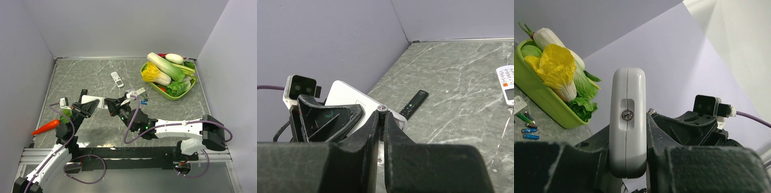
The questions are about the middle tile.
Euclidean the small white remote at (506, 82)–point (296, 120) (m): 0.50
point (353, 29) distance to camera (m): 0.64
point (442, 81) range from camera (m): 0.56
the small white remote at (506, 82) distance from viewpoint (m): 0.42
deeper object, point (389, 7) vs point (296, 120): point (389, 7)
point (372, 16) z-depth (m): 0.69
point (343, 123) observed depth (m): 0.18
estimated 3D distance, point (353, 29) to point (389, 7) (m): 0.24
